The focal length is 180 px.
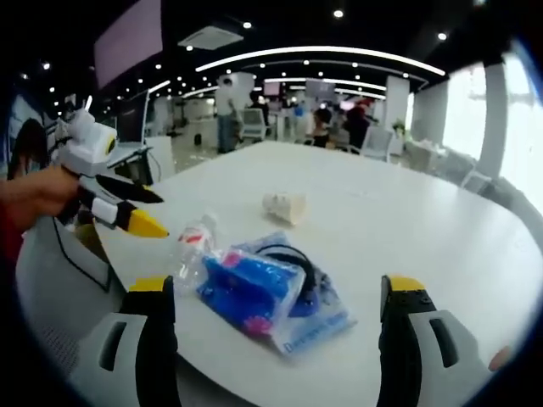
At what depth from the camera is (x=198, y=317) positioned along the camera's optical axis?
0.20 metres

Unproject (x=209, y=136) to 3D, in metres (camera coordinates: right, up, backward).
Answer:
(-1.812, 1.795, -4.587)

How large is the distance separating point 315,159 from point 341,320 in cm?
78.6

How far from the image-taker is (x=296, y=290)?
199 millimetres

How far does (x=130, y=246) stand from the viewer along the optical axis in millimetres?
299

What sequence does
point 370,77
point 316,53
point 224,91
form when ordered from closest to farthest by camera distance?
1. point 224,91
2. point 316,53
3. point 370,77

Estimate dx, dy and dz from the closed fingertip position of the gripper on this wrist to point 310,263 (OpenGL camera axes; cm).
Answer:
(4.4, -4.3, -13.9)

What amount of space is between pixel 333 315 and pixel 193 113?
577.8 cm

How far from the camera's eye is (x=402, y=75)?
3217 millimetres

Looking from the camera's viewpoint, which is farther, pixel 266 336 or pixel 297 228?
pixel 297 228

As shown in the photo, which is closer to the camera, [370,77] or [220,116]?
[220,116]

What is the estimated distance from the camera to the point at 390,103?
12.870 feet

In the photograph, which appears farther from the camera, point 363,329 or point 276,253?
point 276,253

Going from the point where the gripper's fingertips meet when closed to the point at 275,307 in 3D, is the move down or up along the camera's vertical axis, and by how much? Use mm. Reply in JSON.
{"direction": "down", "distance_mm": 69}

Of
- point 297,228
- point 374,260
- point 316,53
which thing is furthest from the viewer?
point 316,53

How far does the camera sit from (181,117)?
14.877 feet

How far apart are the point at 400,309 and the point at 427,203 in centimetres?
67.5

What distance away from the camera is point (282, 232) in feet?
1.11

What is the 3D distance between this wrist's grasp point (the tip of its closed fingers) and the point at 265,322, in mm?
101

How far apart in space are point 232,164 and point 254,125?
2363 millimetres

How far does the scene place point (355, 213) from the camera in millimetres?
444

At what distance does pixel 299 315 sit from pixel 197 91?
19.913ft

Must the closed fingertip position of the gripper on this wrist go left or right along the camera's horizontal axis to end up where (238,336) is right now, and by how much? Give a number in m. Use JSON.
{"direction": "left", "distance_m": 0.058}

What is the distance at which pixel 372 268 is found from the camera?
0.916 feet

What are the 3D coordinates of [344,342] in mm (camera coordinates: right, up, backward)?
(90, -186, -168)

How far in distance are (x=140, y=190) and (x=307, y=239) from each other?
0.33m

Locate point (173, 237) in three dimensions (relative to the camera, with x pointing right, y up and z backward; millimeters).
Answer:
(-221, -82, -343)
